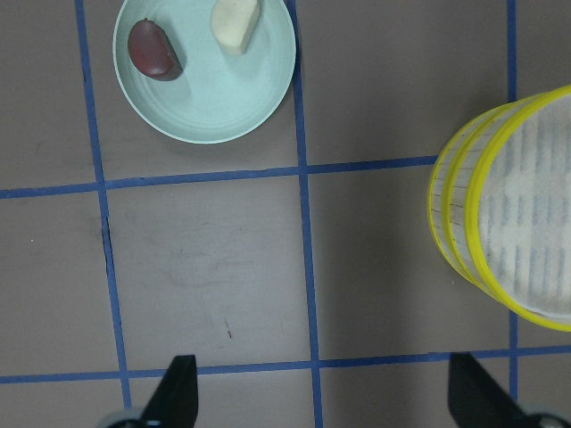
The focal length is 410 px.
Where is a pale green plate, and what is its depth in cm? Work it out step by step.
Location: (223, 95)
Endpoints: (116, 71), (292, 71)
Size in pixels = 292 − 116 = 176 px
Real size ≈ 19.4 cm
Depth = focal length × real size / size in pixels = 410 × 19.4 / 176 = 45.2 cm
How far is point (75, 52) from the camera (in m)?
0.478
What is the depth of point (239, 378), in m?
0.516
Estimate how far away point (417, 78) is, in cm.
46.8
